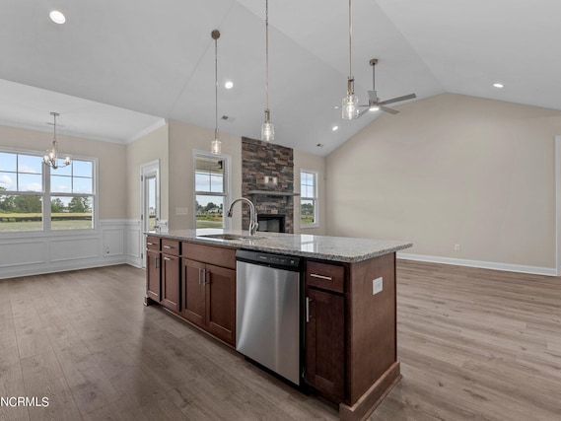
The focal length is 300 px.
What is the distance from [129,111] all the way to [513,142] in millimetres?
6654

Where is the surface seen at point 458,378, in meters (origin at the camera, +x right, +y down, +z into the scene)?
(1.27, 1.19, 2.12)

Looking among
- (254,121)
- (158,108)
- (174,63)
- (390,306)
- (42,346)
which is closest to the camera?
(390,306)

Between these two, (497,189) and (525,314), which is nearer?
(525,314)

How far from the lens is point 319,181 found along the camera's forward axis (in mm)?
8189

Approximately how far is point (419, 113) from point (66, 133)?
23.7 feet

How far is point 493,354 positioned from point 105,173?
694 centimetres

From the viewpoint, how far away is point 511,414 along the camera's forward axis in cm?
177

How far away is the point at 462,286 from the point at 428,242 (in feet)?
6.76

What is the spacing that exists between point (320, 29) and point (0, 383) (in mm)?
4788

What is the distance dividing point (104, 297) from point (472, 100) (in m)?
7.17

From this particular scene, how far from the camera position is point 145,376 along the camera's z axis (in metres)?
2.14

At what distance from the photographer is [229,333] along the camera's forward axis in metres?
2.46

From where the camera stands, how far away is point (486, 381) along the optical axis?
2088 millimetres

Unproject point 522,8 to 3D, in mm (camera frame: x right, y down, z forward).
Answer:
(2168, -1814, 2693)

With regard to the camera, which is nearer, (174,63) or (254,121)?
(174,63)

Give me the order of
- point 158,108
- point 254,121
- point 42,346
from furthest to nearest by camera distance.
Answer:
point 254,121
point 158,108
point 42,346

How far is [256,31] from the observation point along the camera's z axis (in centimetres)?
389

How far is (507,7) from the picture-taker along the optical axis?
8.96 feet

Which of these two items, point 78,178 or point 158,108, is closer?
point 158,108

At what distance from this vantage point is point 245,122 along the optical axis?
5.83 metres

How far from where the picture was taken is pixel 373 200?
7.28m

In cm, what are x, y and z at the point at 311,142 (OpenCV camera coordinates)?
(75, -168, 732)
